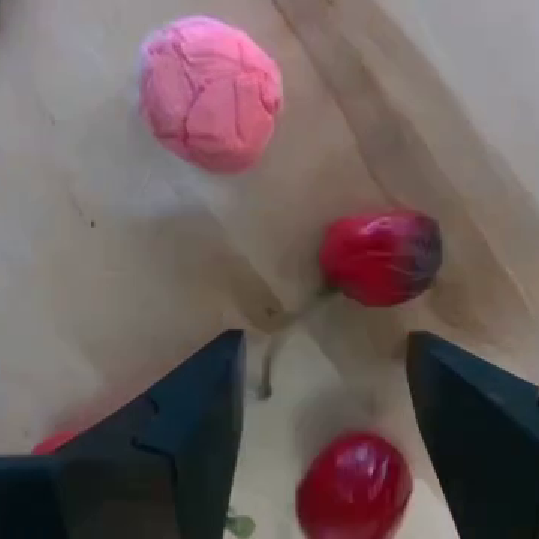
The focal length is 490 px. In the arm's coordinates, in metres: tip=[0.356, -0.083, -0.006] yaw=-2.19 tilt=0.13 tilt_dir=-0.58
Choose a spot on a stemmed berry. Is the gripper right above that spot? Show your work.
Stemmed berry: pixel (381, 255)
Going straight down, the gripper lands at: (338, 345)
Error right in the picture: about 0.007 m
Error up in the picture: about 0.025 m
Picture right, in the arm's axes = (cos(yaw), sin(yaw)) = (cos(-2.19), sin(-2.19)) = (-0.580, -0.814)
Picture up, in the arm's axes = (-sin(yaw), cos(yaw)) = (0.814, -0.580)
Move = error right * picture right + error up * picture up = 0.007 * (-0.580, -0.814) + 0.025 * (0.814, -0.580) = (0.016, -0.020) m
New position = tip + move = (0.356, -0.083) + (0.016, -0.020) = (0.372, -0.103) m
Length of the move = sqrt(0.016^2 + (-0.020)^2) = 0.026 m
Lined up (within 0.02 m)? 0.026 >= 0.02, so no
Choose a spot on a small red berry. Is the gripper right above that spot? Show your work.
Small red berry: pixel (355, 487)
Going straight down, the gripper lands at: (338, 345)
Error right in the picture: about 0.003 m
Error up in the picture: about -0.026 m
Picture right, in the arm's axes = (cos(yaw), sin(yaw)) = (cos(-2.19), sin(-2.19)) = (-0.580, -0.814)
Picture up, in the arm's axes = (-sin(yaw), cos(yaw)) = (0.814, -0.580)
Move = error right * picture right + error up * picture up = 0.003 * (-0.580, -0.814) + (-0.026) * (0.814, -0.580) = (-0.023, 0.013) m
New position = tip + move = (0.356, -0.083) + (-0.023, 0.013) = (0.333, -0.070) m
Length of the move = sqrt((-0.023)^2 + 0.013^2) = 0.026 m
Lined up (within 0.02 m)? 0.026 >= 0.02, so no
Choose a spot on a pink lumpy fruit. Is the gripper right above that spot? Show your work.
Pink lumpy fruit: pixel (213, 111)
Going straight down, the gripper lands at: (338, 345)
Error right in the picture: about -0.024 m
Error up in the picture: about 0.051 m
Picture right, in the arm's axes = (cos(yaw), sin(yaw)) = (cos(-2.19), sin(-2.19)) = (-0.580, -0.814)
Picture up, in the arm's axes = (-sin(yaw), cos(yaw)) = (0.814, -0.580)
Move = error right * picture right + error up * picture up = -0.024 * (-0.580, -0.814) + 0.051 * (0.814, -0.580) = (0.055, -0.010) m
New position = tip + move = (0.356, -0.083) + (0.055, -0.010) = (0.411, -0.093) m
Length of the move = sqrt(0.055^2 + (-0.010)^2) = 0.056 m
Lined up (within 0.02 m)? 0.056 >= 0.02, so no
